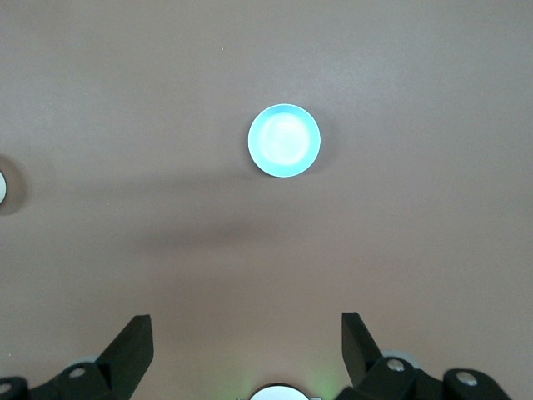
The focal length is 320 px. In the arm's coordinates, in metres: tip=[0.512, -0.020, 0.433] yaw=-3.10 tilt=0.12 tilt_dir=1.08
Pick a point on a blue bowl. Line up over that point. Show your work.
Blue bowl: pixel (284, 135)
Spot straight below the gripper: (275, 181)
Error right in the picture: about 0.016 m
Error up in the picture: about 0.081 m
Picture right, in the arm's axes = (cos(yaw), sin(yaw)) = (cos(-3.10), sin(-3.10)) = (-0.999, -0.042)
Picture up, in the arm's axes = (-sin(yaw), cos(yaw)) = (0.042, -0.999)
Move = error right * picture right + error up * picture up = 0.016 * (-0.999, -0.042) + 0.081 * (0.042, -0.999) = (-0.013, -0.082) m
Target = tip + move = (0.512, -0.020) + (-0.013, -0.082) = (0.499, -0.102) m
Distance to move = sqrt((-0.013)^2 + (-0.082)^2) = 0.083 m
Lined up before moving (within 0.02 m)? 0.083 >= 0.02, so no
